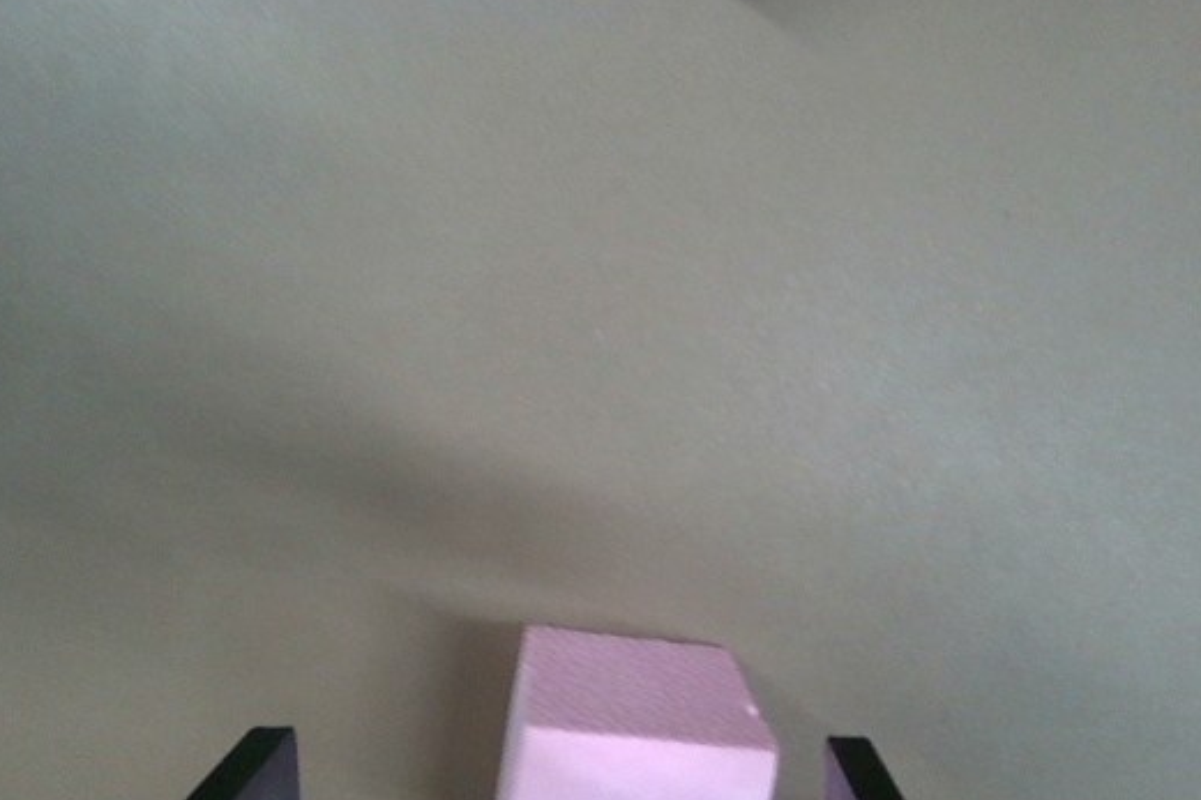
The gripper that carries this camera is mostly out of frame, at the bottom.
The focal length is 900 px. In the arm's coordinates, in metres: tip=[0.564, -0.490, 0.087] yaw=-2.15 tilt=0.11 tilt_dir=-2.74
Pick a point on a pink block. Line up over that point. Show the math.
Pink block: at (639, 752)
Spot straight below the gripper: (551, 611)
Gap right in the image ≈ 0.018 m
Gap up in the image ≈ -0.013 m
Image right, in the arm's axes = (cos(yaw), sin(yaw)) = (cos(-2.15), sin(-2.15)) = (-0.547, -0.837)
Image up, in the arm's axes = (-sin(yaw), cos(yaw)) = (0.837, -0.547)
Move = gap right × image right + gap up × image up = 0.018 × (-0.547, -0.837) + (-0.013) × (0.837, -0.547) = (-0.021, -0.008) m
Goal = tip + move = (0.564, -0.490) + (-0.021, -0.008) = (0.543, -0.498) m
Distance to move = √((-0.021)² + (-0.008)²) = 0.022 m
Already lined up (within 0.02 m)? 0.022 ≥ 0.02, so no
